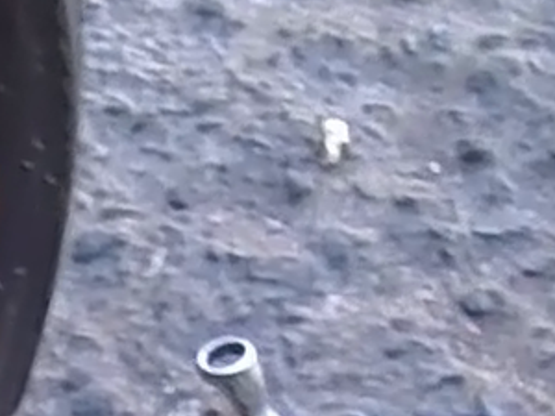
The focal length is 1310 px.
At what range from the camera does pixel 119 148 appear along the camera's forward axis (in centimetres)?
83.6

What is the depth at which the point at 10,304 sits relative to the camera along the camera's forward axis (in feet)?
1.763

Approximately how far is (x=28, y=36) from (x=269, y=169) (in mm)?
357

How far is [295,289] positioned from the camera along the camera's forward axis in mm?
736

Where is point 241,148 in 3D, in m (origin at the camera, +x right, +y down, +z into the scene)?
(-0.022, -0.037, 0.821)

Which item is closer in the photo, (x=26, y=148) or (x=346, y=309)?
(x=26, y=148)

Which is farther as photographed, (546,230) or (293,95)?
(293,95)

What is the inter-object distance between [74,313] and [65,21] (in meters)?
0.305

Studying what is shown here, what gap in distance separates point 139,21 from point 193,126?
0.122 metres

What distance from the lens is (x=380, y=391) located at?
677mm

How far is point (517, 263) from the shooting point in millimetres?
742

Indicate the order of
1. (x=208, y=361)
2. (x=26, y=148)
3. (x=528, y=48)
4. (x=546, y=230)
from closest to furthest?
1. (x=26, y=148)
2. (x=208, y=361)
3. (x=546, y=230)
4. (x=528, y=48)

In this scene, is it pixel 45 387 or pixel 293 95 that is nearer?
pixel 45 387

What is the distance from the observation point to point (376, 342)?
2.309 ft

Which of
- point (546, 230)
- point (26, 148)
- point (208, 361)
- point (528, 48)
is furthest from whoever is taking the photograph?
point (528, 48)

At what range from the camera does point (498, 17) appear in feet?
2.907

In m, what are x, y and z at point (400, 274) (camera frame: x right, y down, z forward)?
(0.070, 0.038, 0.743)

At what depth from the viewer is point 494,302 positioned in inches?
28.52

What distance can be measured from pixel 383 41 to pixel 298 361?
273mm

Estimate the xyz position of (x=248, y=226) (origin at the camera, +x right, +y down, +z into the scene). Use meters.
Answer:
(-0.017, 0.011, 0.777)

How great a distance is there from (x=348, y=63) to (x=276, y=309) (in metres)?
0.218

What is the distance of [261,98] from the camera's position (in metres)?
0.853

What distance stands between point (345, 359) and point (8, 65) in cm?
29.5
